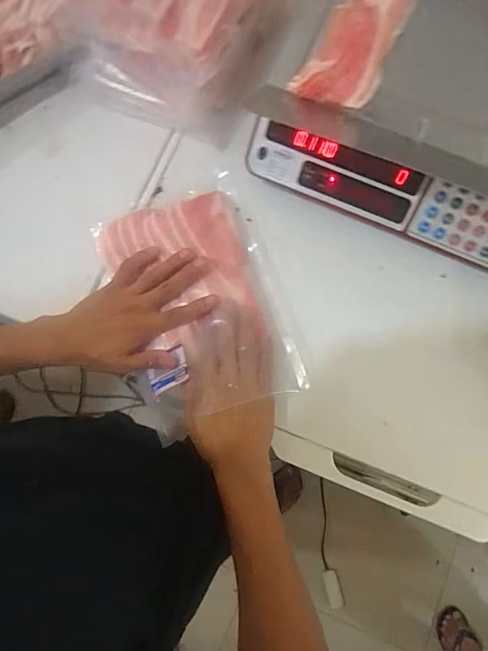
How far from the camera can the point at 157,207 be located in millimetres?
564

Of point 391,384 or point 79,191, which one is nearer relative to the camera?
point 391,384

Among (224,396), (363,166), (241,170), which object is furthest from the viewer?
(241,170)

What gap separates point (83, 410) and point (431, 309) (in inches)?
17.58

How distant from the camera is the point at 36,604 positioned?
417mm

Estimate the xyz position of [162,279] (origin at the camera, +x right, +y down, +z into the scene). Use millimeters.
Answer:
(-97, -54, 517)

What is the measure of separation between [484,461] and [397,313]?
0.203 metres

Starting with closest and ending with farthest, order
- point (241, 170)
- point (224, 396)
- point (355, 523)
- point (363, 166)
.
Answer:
point (224, 396), point (363, 166), point (241, 170), point (355, 523)

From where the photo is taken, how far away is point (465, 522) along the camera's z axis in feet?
1.599

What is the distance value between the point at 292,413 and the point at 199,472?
131 millimetres

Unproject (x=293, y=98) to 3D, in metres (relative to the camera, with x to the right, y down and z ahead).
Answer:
(0.055, -0.249, 0.491)

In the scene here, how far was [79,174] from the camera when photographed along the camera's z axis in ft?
1.956

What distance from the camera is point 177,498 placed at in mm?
499

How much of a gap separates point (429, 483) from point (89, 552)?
1.285 feet

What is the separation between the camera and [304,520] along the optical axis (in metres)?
1.414

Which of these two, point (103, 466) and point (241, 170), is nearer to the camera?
point (103, 466)

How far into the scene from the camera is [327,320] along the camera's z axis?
551mm

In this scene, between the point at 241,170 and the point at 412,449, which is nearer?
the point at 412,449

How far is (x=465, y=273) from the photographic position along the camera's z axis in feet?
1.793

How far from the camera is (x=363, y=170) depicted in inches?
20.34

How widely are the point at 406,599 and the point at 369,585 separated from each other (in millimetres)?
129

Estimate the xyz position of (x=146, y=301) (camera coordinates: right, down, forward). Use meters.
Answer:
(-0.115, -0.027, 0.517)

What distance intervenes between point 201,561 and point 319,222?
0.429m
